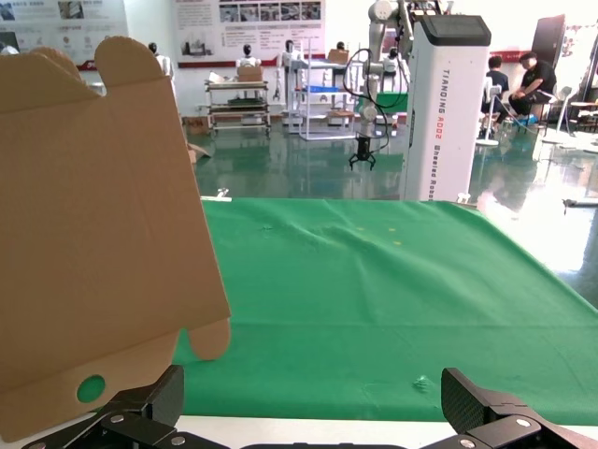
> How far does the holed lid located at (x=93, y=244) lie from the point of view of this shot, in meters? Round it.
Roughly 0.30 meters
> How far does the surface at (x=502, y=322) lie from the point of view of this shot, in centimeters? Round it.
Roughly 43 centimeters
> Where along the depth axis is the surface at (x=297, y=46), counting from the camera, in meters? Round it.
Roughly 5.79 meters
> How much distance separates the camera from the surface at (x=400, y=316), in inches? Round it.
Roughly 17 inches
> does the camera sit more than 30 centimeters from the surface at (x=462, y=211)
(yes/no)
Yes
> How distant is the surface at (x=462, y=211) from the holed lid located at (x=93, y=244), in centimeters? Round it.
Roughly 65 centimeters
